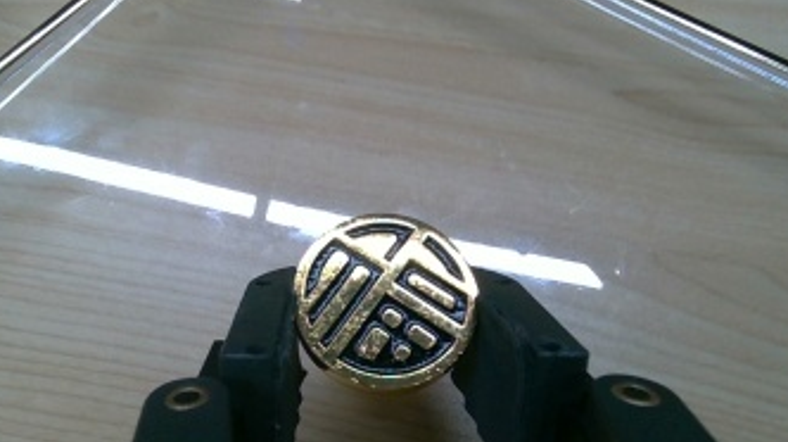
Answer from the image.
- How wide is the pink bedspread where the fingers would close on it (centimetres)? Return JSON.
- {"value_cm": null}
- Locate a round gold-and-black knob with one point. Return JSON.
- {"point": [385, 302]}
